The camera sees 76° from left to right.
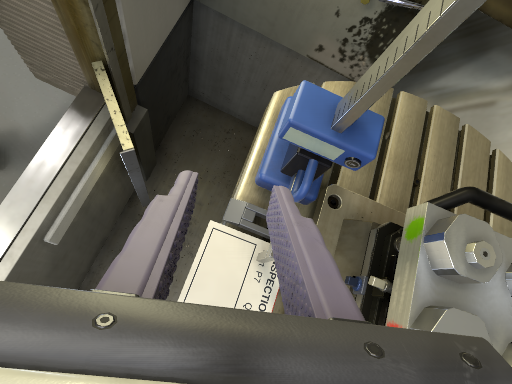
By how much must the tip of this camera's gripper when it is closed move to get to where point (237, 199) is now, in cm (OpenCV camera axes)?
(-0.9, 0.7, 19.6)

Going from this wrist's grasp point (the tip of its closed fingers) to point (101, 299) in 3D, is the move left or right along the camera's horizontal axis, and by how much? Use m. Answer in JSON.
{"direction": "left", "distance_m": 0.020}

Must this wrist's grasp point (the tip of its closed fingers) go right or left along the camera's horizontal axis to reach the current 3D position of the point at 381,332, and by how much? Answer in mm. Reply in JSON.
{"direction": "right", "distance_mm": 45}

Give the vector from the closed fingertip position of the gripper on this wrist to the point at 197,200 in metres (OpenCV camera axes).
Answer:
(-0.165, 0.023, 0.793)

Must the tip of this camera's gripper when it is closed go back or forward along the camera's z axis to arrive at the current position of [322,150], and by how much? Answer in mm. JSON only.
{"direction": "forward", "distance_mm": 107}

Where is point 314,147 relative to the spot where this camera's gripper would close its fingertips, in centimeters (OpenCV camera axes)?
(7.1, -4.6, 10.7)

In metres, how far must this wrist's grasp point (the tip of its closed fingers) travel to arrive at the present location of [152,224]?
0.084

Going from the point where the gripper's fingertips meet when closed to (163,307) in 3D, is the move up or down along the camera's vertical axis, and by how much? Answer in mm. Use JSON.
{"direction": "down", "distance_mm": 23}

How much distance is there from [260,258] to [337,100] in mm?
187

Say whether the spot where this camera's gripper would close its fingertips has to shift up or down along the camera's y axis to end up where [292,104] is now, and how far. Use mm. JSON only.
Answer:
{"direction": "up", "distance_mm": 85}

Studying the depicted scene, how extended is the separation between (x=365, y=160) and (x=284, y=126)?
3.26 inches

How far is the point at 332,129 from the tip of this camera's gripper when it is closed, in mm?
136

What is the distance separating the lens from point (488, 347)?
0.268 feet

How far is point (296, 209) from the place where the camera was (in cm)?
17.4

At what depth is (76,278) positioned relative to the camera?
0.804m

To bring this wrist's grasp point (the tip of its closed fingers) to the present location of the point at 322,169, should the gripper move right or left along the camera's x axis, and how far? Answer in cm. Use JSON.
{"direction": "right", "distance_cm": 8.4}

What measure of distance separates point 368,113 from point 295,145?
0.080 m

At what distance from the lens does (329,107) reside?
0.994 feet

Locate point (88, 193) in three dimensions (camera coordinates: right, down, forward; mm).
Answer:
(-313, 3, 610)

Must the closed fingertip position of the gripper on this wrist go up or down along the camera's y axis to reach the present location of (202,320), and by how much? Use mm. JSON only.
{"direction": "down", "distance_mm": 26}
